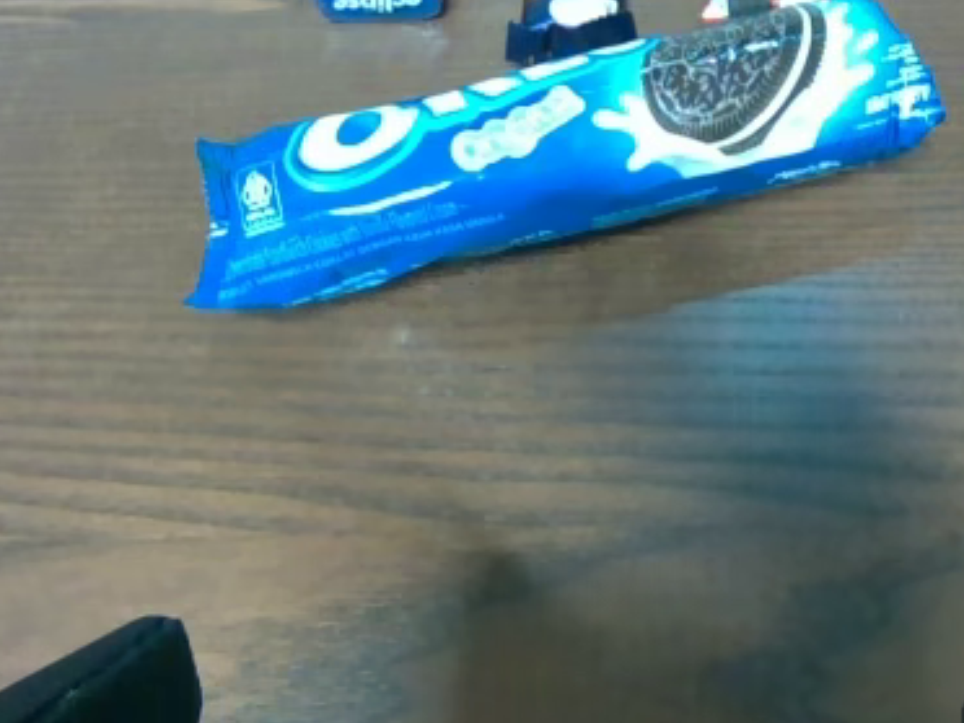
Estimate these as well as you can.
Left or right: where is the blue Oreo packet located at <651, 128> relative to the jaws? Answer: right
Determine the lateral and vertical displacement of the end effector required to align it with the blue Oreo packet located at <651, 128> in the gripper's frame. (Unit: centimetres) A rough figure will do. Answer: right by 2 centimetres / up by 4 centimetres
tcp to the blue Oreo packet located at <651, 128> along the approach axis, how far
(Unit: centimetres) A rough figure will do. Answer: 13 centimetres
